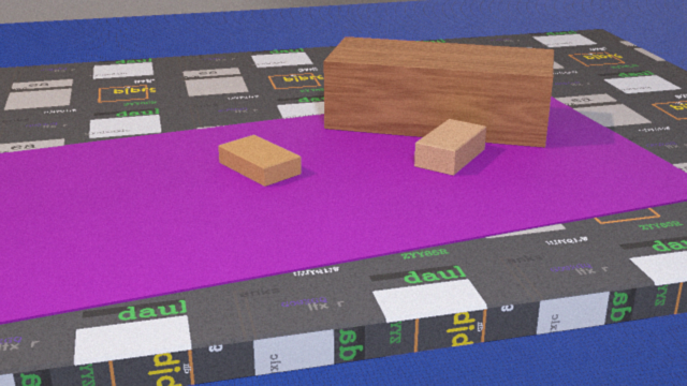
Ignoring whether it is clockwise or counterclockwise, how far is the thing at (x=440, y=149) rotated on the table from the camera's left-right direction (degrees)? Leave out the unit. 59
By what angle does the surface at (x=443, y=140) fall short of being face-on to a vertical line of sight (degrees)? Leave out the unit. 0
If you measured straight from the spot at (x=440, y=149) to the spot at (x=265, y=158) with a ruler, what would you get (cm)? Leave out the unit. 14
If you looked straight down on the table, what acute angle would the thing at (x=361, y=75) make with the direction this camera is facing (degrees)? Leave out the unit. 77
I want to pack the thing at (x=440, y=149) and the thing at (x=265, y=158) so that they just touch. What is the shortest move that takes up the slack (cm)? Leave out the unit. 9
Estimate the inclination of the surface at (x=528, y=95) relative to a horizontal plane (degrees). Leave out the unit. 90
